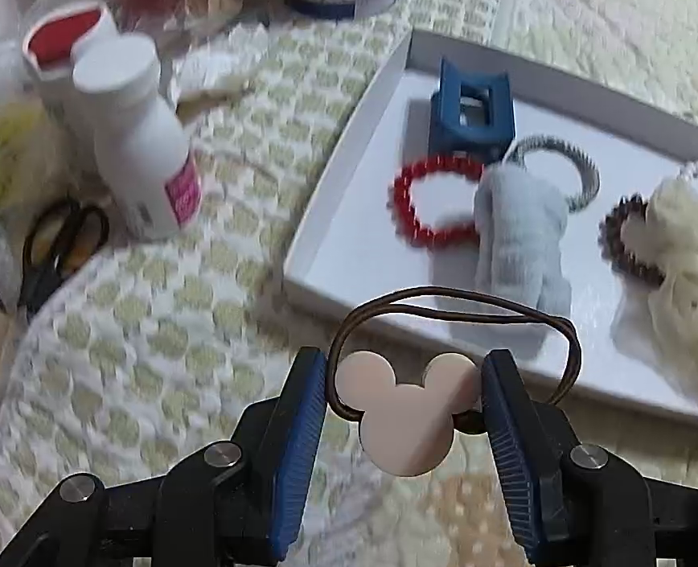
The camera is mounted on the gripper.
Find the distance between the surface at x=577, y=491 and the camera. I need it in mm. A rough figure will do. 71 mm.
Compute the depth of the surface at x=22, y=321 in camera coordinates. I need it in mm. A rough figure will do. 239 mm.
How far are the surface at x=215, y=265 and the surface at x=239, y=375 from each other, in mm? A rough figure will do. 61 mm.
